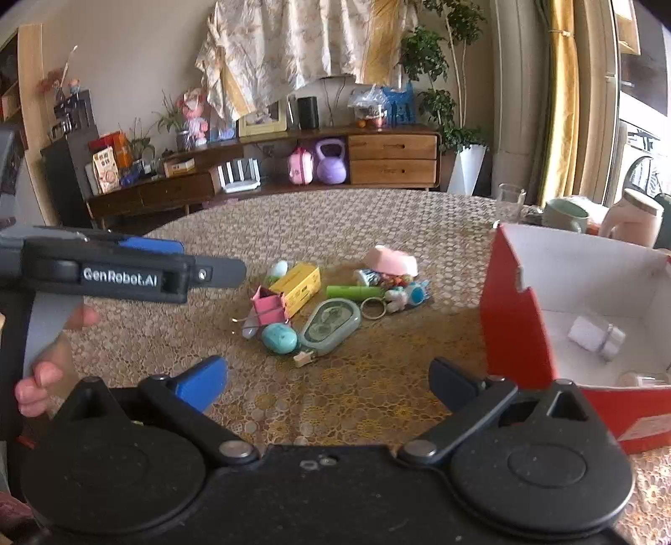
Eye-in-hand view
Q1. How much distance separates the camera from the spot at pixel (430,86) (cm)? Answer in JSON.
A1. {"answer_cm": 150.3}

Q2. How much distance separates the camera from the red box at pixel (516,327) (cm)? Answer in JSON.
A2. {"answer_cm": 20.6}

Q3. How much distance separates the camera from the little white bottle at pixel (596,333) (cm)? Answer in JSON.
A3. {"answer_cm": 23.5}

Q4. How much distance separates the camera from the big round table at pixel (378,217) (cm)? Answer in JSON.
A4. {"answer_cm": 56.2}

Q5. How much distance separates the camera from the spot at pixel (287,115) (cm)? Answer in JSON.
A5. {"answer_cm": 173.3}

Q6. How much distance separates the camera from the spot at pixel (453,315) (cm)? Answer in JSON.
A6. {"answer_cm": 33.4}

